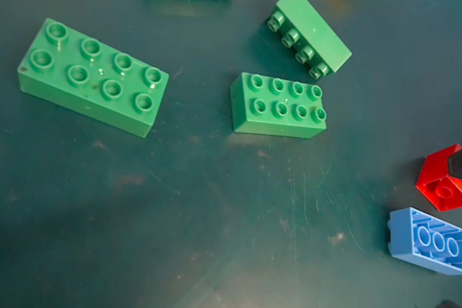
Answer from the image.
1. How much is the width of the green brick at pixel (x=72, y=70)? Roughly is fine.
For the green brick at pixel (x=72, y=70), the width is 35 mm.
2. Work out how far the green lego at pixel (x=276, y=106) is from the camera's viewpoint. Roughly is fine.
The z-distance from the camera to the green lego at pixel (x=276, y=106) is 214 mm.
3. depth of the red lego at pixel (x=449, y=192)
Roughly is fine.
The image puts the red lego at pixel (x=449, y=192) at a depth of 285 mm.
